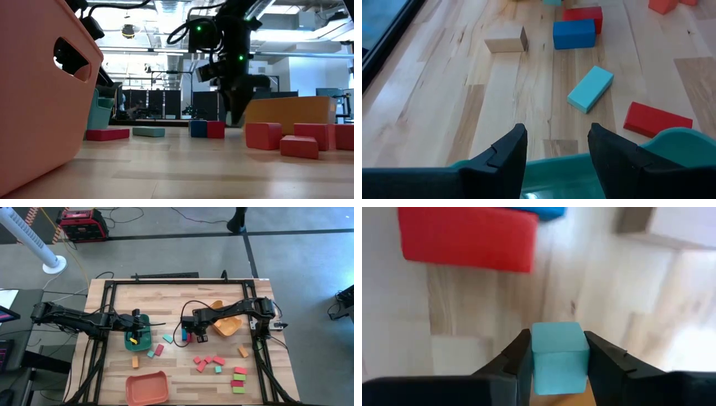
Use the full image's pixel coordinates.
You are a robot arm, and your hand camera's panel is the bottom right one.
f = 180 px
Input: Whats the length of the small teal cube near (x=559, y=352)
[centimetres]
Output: Estimated 3.9cm.
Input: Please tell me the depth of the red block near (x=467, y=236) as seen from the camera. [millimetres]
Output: 83mm from the camera.
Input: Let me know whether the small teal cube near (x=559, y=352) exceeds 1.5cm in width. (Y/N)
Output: Y
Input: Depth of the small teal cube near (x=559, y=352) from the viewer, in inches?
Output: The depth is 3.3in.
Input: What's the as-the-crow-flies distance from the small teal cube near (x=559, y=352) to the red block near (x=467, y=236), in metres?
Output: It's about 0.070m.
